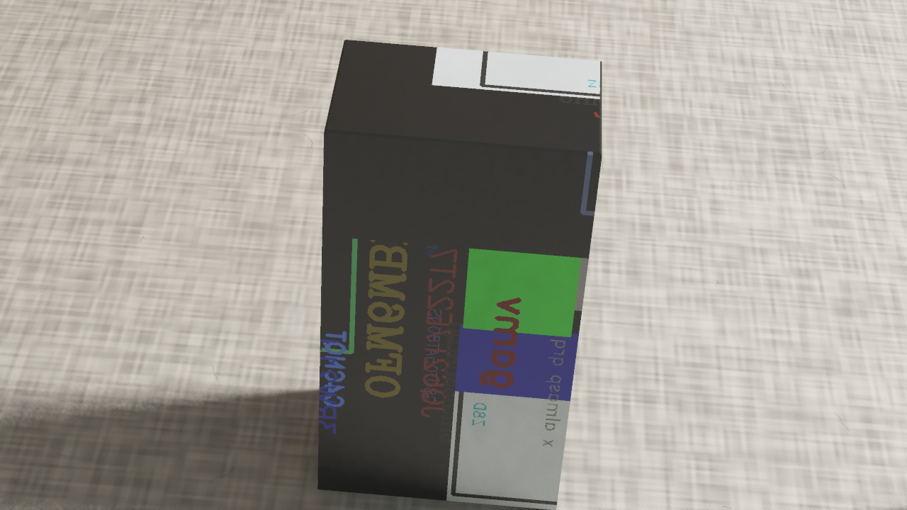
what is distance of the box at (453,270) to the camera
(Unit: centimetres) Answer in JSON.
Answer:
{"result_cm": 62.8}
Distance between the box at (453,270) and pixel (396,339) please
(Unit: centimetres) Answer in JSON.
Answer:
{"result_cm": 3.8}
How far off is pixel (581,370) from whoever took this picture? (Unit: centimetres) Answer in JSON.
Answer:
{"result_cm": 76.1}
